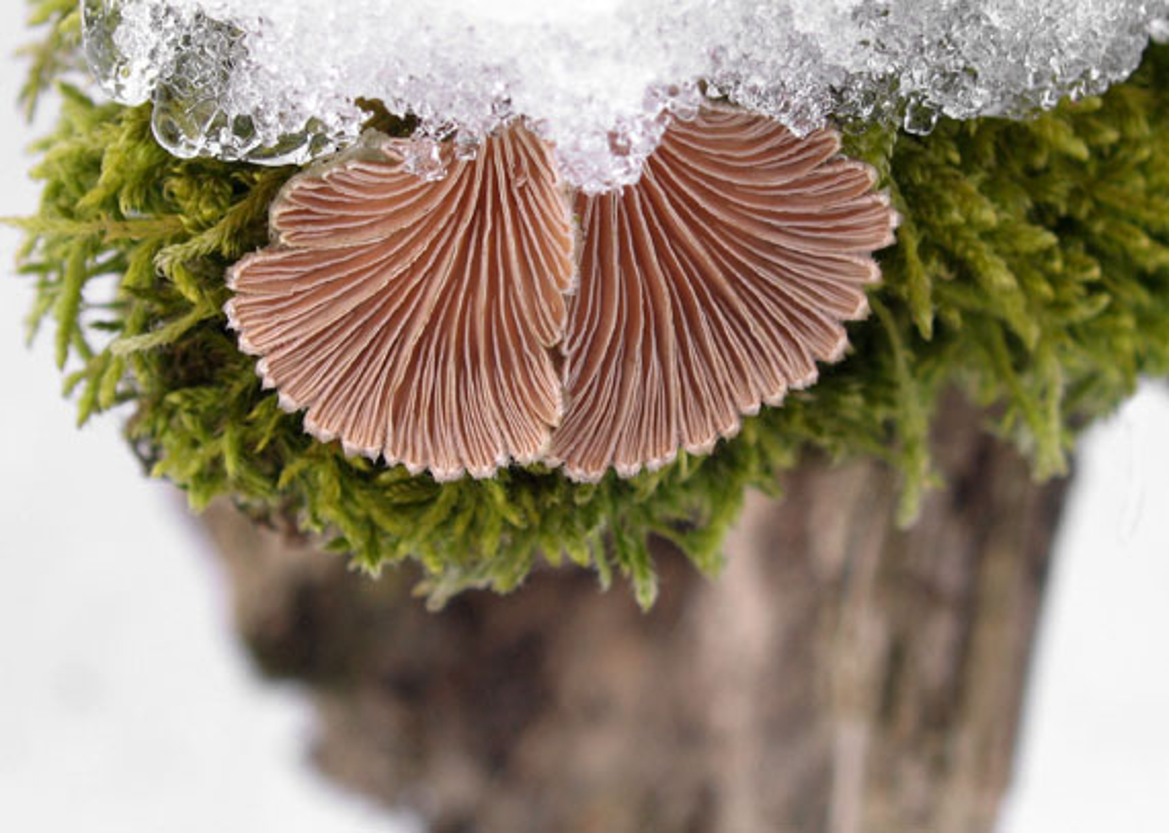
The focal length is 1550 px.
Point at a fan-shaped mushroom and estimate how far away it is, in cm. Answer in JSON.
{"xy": [499, 306], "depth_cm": 7.5}
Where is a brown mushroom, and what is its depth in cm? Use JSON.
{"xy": [712, 290], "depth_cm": 7.6}
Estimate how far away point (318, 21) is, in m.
0.073
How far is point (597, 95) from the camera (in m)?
0.072
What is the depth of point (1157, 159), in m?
0.092
